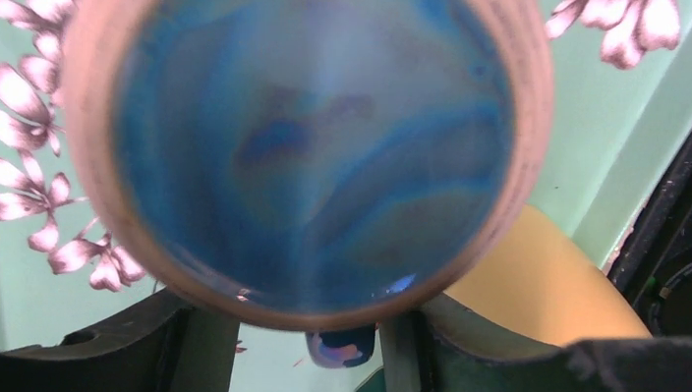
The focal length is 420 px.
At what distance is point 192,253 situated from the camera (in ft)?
0.267

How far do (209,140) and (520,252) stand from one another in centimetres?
14.2

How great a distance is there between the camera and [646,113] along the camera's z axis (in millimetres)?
194

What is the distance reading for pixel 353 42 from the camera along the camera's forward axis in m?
0.073

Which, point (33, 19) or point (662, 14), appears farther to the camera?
point (662, 14)

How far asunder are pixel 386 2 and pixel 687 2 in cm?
17.4

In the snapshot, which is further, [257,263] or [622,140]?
[622,140]

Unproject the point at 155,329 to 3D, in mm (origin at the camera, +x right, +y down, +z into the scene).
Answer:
(-35, 25, 77)

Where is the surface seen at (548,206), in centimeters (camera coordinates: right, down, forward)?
(10.2, 0.5, 21.5)

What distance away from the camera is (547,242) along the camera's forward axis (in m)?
0.181

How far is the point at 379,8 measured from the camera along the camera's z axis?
7.2 cm

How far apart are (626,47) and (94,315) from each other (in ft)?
0.944

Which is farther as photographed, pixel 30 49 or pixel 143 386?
pixel 30 49

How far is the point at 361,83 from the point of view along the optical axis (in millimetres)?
75

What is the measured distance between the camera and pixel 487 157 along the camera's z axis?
8.4cm

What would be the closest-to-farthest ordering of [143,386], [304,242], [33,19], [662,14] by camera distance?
[143,386] < [304,242] < [33,19] < [662,14]

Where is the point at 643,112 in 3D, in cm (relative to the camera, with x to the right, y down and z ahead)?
(13.6, -3.8, 19.5)

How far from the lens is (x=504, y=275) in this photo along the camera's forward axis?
0.550 feet

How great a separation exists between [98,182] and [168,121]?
1.8cm

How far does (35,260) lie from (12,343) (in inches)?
2.48

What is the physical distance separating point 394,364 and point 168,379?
5.2 cm

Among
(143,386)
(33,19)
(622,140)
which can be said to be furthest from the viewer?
(622,140)

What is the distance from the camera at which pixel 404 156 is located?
81mm
